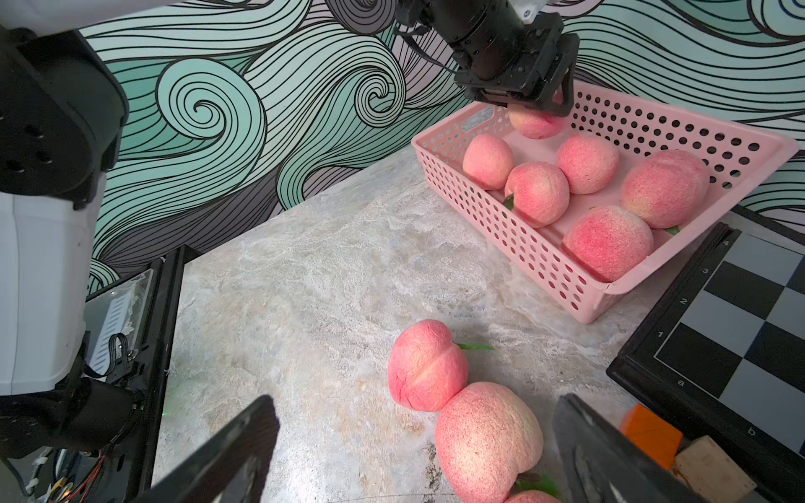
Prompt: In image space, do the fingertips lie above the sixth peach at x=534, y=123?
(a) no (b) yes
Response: (a) no

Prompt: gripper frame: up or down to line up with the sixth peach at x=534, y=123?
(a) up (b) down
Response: (a) up

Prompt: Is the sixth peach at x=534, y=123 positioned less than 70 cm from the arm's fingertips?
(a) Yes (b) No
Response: (a) Yes

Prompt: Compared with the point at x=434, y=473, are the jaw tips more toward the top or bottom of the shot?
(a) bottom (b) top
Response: (b) top

